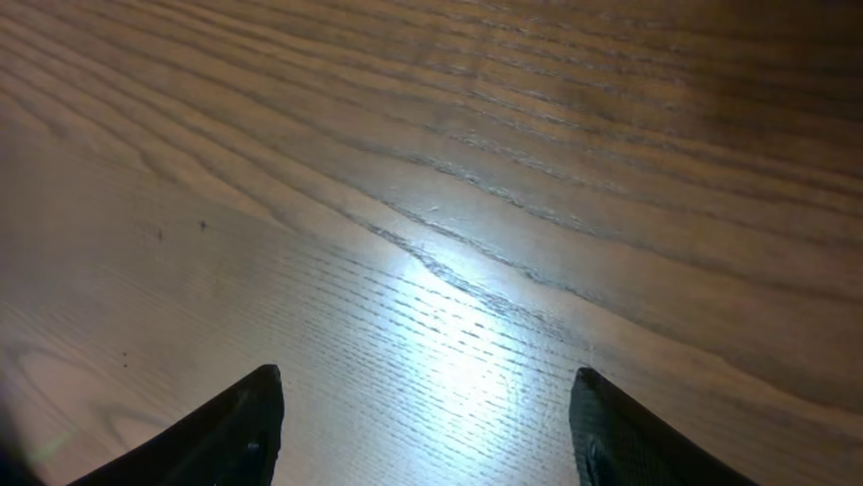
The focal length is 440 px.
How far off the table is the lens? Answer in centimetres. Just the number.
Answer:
17.0
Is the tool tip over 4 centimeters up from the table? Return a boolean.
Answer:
true
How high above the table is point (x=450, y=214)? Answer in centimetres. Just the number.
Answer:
0.0
